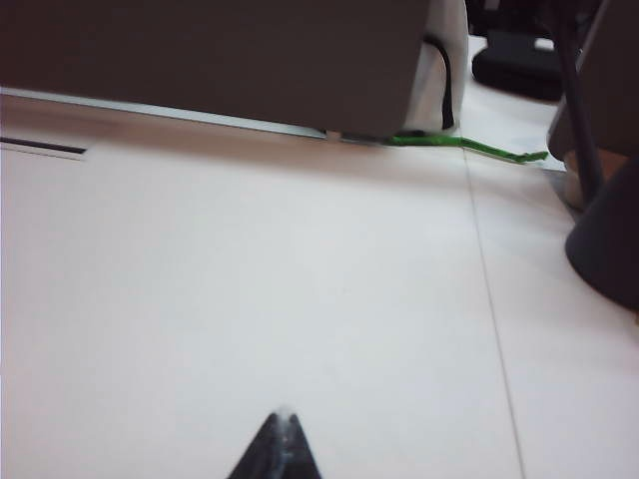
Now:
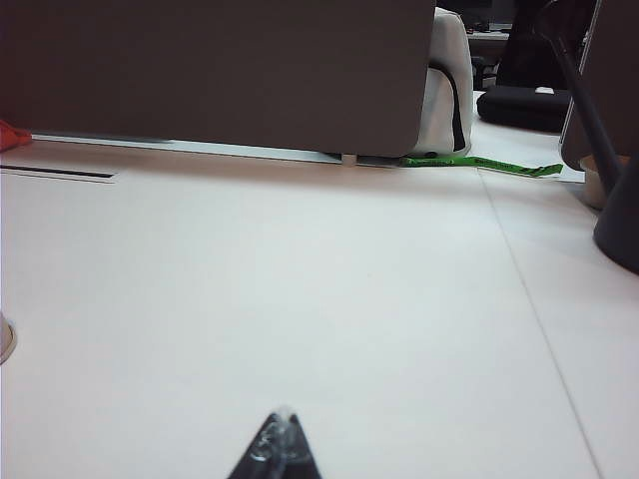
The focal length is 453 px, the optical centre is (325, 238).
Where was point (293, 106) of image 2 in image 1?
[277, 79]
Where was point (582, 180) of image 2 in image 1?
[565, 170]
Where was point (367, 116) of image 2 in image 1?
[355, 95]
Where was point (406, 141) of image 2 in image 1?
[393, 123]
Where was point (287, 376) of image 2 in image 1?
[261, 411]
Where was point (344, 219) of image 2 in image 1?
[325, 215]
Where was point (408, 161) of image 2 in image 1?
[394, 139]
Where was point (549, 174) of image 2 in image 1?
[534, 160]
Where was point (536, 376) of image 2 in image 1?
[490, 412]
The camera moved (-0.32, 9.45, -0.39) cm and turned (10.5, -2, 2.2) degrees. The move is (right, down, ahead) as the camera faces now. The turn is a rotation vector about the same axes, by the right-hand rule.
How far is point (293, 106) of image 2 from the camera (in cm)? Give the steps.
Match in image 1: (277, 79)
Lens distortion: small
Without the rotation = (277, 79) rotated by (-10.5, 2, -2.2) degrees = (291, 169)
Disparity in y = 169 - 106 = 63 px
Pixels from centre = 169 - 238 = -69 px
Depth = (focal length * move down - pixels from centre * move ahead) / disparity = (453 * 9.45 - (-69) * (-0.39)) / 63 = (4280.85 - 26.91) / 63 = 4253.94 / 63 = 67.5 cm
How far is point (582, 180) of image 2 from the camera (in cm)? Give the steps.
Match in image 1: (565, 170)
Lens distortion: small
Without the rotation = (565, 170) rotated by (-10.5, 2, -2.2) degrees = (581, 244)
Disparity in y = 244 - 180 = 64 px
Pixels from centre = 244 - 238 = 6 px
Depth = (focal length * move down - pixels from centre * move ahead) / disparity = (453 * 9.45 - 6 * (-0.39)) / 64 = (4280.85 - (-2.34)) / 64 = 4283.19 / 64 = 66.9 cm
